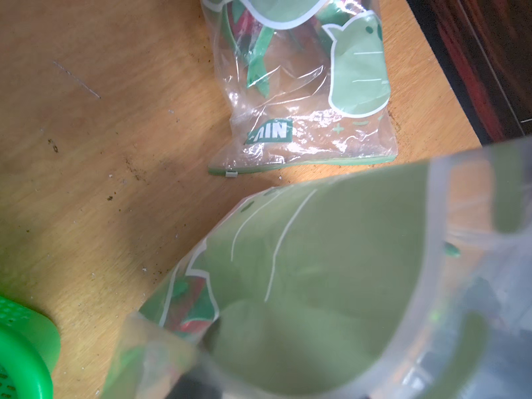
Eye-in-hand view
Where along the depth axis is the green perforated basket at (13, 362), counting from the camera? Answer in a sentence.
Along the camera's viewing axis, the green perforated basket is 13.5 centimeters out.
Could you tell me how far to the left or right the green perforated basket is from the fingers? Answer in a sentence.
The lateral move that lines the hand up with the green perforated basket is 15.1 centimeters to the left.
